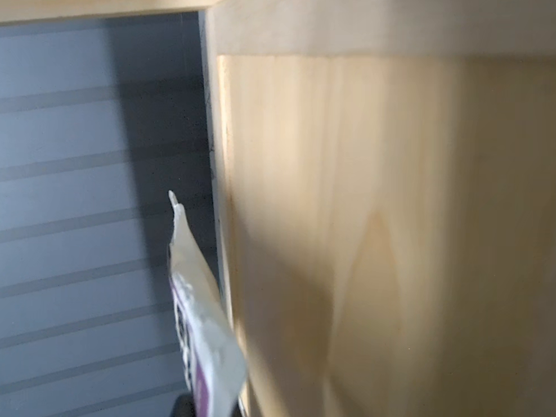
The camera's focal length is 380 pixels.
Depth-wise, of point 514,66 and point 55,286, the nearer is point 514,66.
Measured in 3D, the distance from point 514,66 to point 66,286 is 0.428 metres.
Of point 66,286 and point 203,408, the one farther from the camera is point 66,286.
The estimated distance from point 120,224 to point 77,231 is 0.044 metres.
